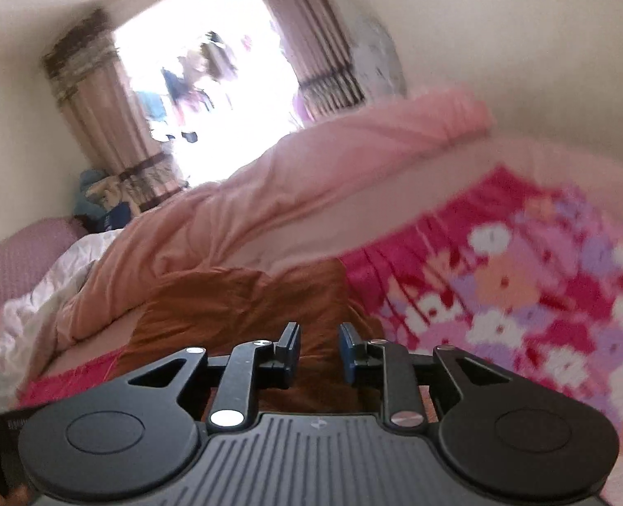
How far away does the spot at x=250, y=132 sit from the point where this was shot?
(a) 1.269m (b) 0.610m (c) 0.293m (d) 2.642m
d
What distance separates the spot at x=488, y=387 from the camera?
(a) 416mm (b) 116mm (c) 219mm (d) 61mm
d
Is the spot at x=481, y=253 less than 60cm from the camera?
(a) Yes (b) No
a
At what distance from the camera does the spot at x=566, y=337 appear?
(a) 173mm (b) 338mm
a
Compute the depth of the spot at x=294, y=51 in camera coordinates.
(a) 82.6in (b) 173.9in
a
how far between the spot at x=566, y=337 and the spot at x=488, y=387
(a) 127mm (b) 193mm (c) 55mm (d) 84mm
b
